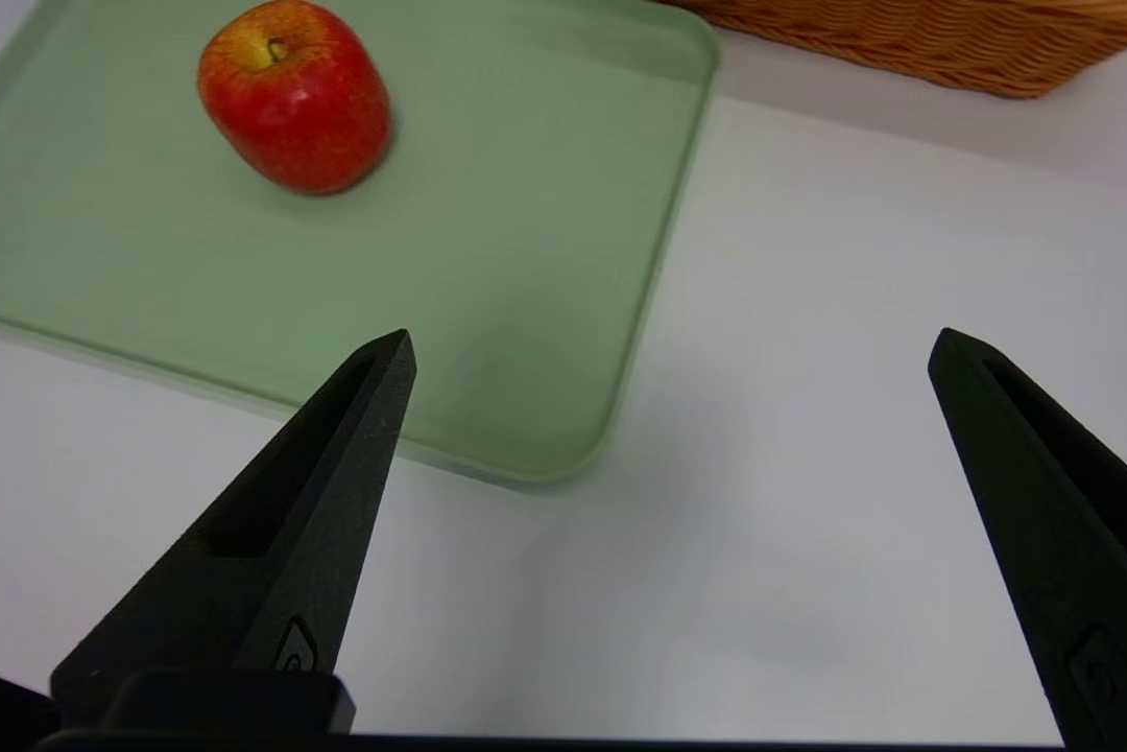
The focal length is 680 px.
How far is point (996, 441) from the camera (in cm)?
9.8
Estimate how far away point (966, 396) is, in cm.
10.7
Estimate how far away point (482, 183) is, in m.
0.34
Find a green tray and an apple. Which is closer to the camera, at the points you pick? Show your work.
Green tray: pixel (126, 247), depth ≈ 33.6 cm
Apple: pixel (293, 95), depth ≈ 28.3 cm
Comparison: 28.3 < 33.6
Closer to the camera: apple
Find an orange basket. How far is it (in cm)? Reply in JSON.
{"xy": [1007, 48], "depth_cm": 31.8}
